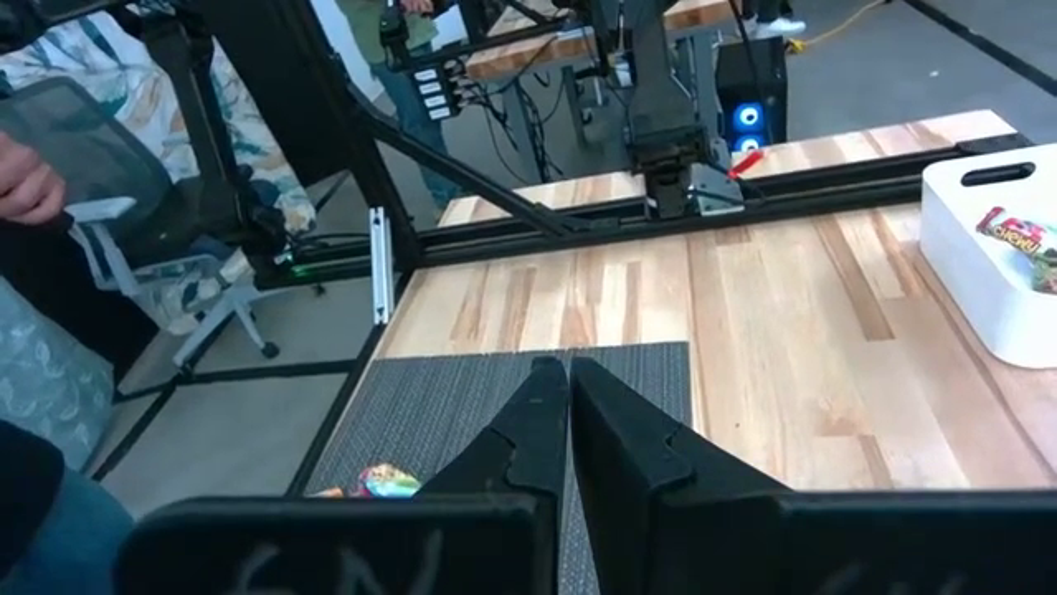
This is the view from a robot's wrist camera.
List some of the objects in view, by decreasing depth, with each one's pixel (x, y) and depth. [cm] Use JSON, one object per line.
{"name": "office chair", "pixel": [141, 237], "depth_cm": 189.8}
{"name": "gray woven mat", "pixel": [415, 415], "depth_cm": 54.7}
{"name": "colorful candy wrapper", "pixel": [379, 480], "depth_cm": 44.6}
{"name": "colorful candy wrapper", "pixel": [1038, 242], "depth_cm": 44.1}
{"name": "white plastic bin", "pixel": [988, 280], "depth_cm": 40.4}

